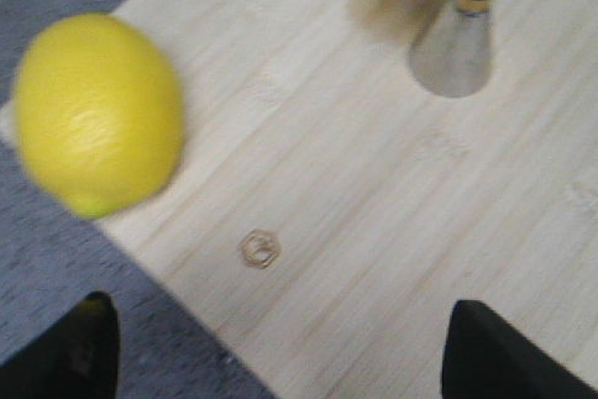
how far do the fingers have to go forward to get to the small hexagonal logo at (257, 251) Moving straight along its axis, the tool tip reaches the level of the small hexagonal logo at (257, 251) after 135 mm.
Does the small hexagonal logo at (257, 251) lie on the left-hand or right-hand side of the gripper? To grasp the small hexagonal logo at (257, 251), the jaws have to slide left.
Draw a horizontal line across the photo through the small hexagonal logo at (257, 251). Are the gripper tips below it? Yes.
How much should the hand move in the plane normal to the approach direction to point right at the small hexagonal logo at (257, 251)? The sideways and vertical offset from the gripper's axis to the small hexagonal logo at (257, 251) is 10 mm left and 54 mm down.
